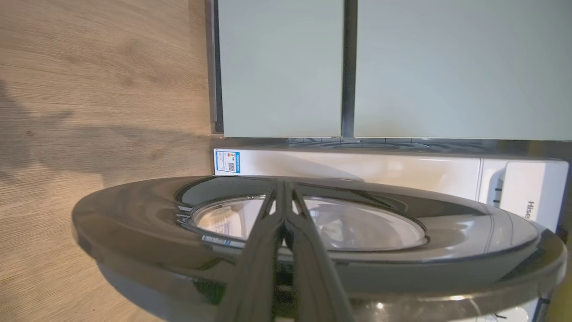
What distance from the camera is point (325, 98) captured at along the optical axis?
0.50 meters

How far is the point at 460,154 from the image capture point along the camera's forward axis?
0.39 meters

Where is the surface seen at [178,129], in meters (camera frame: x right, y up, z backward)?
(-0.321, 0.079, -0.656)

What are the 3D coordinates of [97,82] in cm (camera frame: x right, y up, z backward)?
(-43.0, 16.7, -48.4)

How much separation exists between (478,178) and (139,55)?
0.80 metres

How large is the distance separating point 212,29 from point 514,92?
0.81 metres

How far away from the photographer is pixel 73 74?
447mm

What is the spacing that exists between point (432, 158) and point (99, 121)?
0.71m

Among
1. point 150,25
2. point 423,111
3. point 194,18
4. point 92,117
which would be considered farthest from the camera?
point 194,18

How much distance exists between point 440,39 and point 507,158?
0.770 ft

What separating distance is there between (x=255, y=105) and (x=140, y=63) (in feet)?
1.04

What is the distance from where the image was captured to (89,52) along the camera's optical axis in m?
0.47

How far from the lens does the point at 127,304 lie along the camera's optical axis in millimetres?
525

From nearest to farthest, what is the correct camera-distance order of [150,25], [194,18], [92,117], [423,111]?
[423,111]
[92,117]
[150,25]
[194,18]

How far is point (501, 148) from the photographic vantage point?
367 millimetres

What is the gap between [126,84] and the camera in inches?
21.07

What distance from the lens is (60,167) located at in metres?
0.43

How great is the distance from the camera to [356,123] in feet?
1.53

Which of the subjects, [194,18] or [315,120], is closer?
[315,120]

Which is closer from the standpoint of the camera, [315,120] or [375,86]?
[375,86]

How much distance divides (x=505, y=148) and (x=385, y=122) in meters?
0.20

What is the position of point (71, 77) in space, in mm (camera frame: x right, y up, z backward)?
(-455, 167, -443)

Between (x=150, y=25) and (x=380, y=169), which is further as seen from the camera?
(x=150, y=25)
